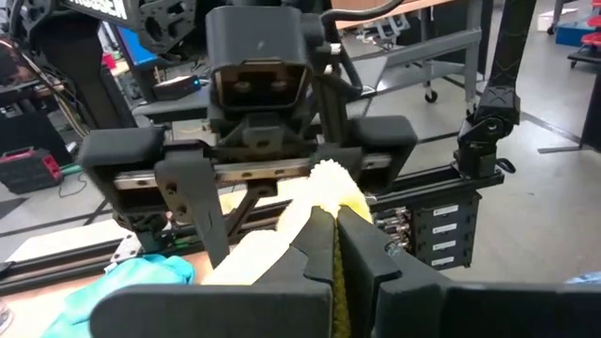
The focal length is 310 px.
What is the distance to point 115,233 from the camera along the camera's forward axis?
0.637 meters

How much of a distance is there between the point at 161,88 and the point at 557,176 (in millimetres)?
2118

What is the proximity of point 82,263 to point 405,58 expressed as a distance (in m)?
2.535

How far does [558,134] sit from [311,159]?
2.655 meters

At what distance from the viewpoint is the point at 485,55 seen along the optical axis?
8.125 feet

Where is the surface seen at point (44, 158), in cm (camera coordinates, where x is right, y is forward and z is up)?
(-264.4, 308.1, 13.9)

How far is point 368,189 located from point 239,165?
0.298 feet

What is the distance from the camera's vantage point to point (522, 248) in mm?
1385

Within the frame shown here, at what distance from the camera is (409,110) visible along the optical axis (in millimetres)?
2942

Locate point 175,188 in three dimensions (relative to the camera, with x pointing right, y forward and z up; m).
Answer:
(-0.072, 0.170, -0.009)

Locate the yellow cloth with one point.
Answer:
[310,203]

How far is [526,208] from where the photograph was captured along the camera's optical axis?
5.218ft

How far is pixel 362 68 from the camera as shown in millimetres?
1132

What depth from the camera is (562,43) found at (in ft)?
12.082

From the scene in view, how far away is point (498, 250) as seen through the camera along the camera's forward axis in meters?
1.402

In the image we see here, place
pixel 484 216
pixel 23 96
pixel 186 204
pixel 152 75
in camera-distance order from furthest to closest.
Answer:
pixel 23 96 > pixel 484 216 > pixel 152 75 > pixel 186 204

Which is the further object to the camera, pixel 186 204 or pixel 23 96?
pixel 23 96

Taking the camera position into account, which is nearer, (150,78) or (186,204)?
(186,204)
